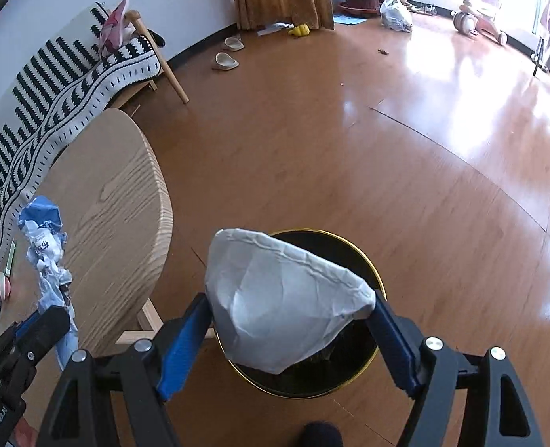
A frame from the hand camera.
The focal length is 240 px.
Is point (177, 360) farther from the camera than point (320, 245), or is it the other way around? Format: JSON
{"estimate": "point (320, 245)"}
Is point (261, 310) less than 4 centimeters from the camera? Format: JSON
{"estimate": false}
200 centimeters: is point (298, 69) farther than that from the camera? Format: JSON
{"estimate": false}
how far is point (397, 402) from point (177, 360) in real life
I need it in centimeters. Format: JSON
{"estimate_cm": 57.0}
